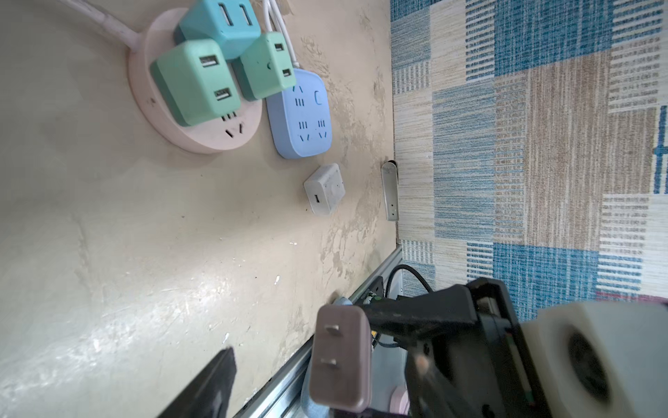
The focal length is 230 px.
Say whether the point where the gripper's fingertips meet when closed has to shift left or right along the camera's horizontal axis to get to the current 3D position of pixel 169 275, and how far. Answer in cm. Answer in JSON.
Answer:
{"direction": "left", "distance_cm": 12.4}

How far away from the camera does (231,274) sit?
0.24m

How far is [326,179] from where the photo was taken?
0.33 metres

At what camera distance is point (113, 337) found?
164mm

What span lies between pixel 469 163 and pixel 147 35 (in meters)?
0.71

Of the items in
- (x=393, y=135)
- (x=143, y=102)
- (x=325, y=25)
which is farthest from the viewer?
(x=393, y=135)

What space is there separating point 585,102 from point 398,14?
50.1 centimetres

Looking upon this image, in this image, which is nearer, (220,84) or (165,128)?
(220,84)

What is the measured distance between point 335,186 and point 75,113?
0.889 feet

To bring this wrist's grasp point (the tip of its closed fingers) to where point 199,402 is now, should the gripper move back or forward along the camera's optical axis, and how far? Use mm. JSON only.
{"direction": "back", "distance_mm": 27}

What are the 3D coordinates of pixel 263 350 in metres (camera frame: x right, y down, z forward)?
(-0.067, 0.164, 0.277)

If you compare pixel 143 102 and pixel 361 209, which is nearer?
pixel 143 102

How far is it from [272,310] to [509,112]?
68.3cm

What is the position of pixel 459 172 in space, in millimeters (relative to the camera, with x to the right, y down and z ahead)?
(390, -77, 653)

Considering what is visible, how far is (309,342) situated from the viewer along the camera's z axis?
360mm

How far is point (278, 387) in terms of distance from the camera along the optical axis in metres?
0.30

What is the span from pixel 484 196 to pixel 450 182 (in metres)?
0.09

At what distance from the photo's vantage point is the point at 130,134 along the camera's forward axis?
0.560 feet

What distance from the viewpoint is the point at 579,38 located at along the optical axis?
49.4 cm

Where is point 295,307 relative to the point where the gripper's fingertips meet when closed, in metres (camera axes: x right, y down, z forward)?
(-0.034, 0.086, 0.231)

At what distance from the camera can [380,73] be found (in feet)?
1.95

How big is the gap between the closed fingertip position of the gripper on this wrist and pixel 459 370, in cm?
10.2

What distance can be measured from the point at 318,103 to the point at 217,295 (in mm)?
246

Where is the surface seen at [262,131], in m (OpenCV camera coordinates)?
(-0.068, -0.077, 0.274)

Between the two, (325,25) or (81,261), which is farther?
(325,25)

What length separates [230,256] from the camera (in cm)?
24.0

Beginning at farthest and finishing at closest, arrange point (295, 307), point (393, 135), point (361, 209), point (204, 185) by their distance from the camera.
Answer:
point (393, 135) → point (361, 209) → point (295, 307) → point (204, 185)
